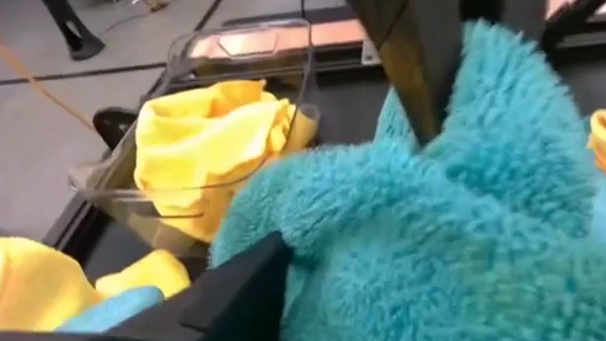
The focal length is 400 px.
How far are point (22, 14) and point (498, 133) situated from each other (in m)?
5.21

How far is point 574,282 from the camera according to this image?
0.06 meters

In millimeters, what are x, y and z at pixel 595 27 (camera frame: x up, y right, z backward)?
(175, 358, -458)

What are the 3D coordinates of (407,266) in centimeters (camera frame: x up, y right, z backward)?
(-1.7, 1.9, -7.0)

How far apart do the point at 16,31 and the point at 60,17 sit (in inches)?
46.86

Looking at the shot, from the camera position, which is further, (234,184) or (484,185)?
(234,184)

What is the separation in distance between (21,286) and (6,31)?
4695 millimetres

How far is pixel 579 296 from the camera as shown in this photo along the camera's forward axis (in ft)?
0.19

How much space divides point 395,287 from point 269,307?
0.03 meters

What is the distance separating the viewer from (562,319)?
5.6cm

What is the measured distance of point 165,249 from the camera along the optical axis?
0.38 meters

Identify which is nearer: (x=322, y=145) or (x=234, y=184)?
(x=234, y=184)

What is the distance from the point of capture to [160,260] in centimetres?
35.3

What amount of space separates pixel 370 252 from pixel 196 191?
0.24 metres

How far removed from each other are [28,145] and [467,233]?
2799mm

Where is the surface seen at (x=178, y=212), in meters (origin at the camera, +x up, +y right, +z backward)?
(-0.033, -0.096, -0.319)

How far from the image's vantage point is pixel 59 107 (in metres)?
2.64

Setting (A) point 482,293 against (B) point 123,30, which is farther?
(B) point 123,30

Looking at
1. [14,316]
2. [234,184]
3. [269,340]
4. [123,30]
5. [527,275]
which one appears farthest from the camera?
[123,30]

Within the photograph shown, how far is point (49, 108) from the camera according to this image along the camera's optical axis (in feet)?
8.71

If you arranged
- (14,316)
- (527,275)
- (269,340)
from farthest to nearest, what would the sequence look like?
1. (14,316)
2. (269,340)
3. (527,275)

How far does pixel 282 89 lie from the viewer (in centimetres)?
53.2

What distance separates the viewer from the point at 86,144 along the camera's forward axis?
225.7 cm
